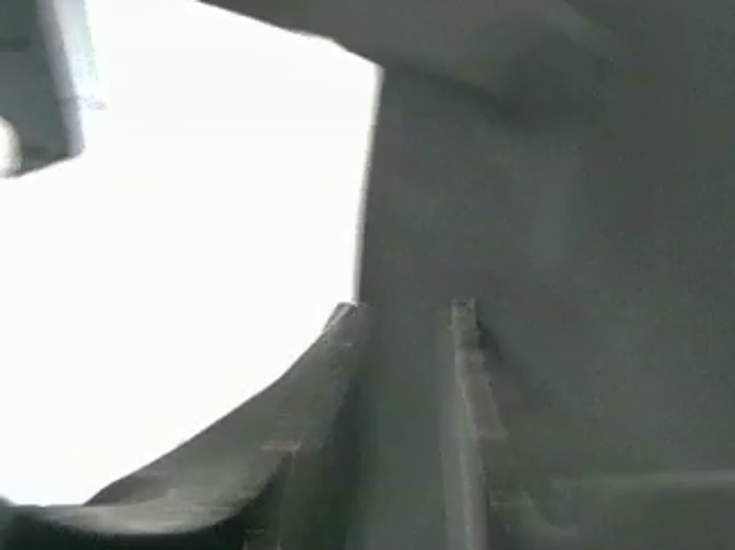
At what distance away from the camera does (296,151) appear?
0.300 metres

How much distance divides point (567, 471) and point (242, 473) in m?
0.029

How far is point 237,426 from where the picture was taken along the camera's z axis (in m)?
0.096

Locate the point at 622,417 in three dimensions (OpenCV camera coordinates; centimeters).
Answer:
(7.7, 4.3, 27.0)

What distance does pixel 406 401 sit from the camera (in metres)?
0.289

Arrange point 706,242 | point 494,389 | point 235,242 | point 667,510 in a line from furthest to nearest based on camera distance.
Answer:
point 235,242 → point 706,242 → point 494,389 → point 667,510

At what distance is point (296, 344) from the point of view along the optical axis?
0.299 meters

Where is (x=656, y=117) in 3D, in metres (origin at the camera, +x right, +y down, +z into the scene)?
(0.089, -0.049, 0.268)

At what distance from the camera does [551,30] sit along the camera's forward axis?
0.273 metres

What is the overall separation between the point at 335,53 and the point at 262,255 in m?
0.071

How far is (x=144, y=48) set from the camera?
1.034 ft

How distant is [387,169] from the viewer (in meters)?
0.292

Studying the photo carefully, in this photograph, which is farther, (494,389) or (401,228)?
(401,228)

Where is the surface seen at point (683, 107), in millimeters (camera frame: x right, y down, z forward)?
(97, -51, 266)

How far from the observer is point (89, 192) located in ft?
1.046

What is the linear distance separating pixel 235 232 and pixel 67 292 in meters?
0.064

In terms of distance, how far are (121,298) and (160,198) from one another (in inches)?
1.43

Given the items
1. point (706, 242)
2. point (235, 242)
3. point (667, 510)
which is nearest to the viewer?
point (667, 510)

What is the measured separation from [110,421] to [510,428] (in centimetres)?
24.5

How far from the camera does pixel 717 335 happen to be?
262mm

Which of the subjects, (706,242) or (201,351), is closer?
(706,242)

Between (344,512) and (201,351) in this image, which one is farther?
(201,351)

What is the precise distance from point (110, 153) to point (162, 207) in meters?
0.028
